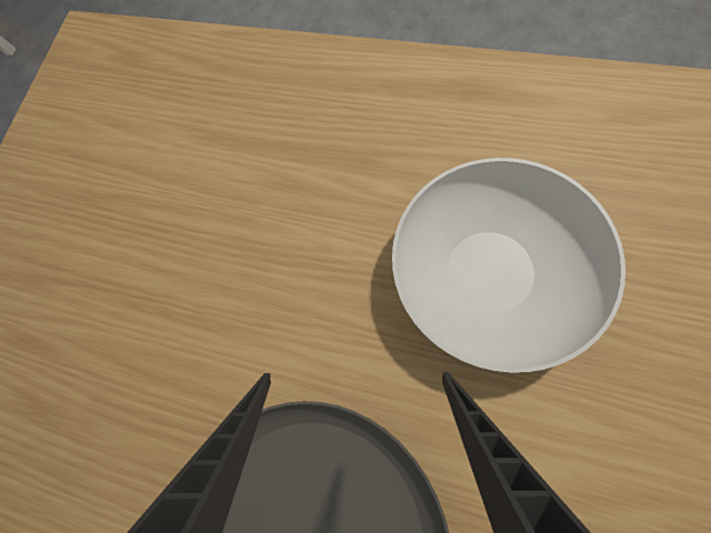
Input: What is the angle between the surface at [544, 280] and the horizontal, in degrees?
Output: 23
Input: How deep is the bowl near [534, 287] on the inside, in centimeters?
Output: 4
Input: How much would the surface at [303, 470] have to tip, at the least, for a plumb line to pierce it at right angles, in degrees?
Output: 0
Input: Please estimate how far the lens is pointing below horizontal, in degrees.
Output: 74
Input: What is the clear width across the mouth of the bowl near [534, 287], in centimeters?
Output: 15
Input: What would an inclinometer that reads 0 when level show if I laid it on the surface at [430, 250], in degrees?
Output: 29
